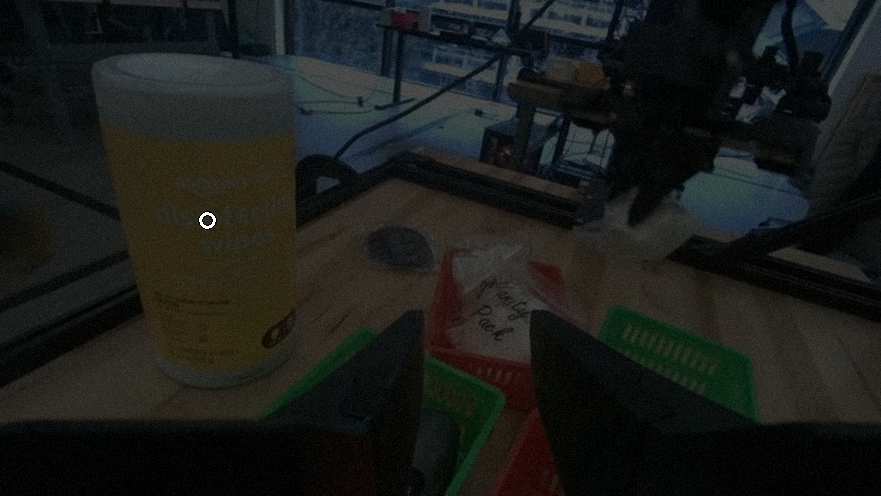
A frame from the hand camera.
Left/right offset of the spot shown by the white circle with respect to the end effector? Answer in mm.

146 mm to the left.

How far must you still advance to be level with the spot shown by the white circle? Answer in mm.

Roughly 148 mm.

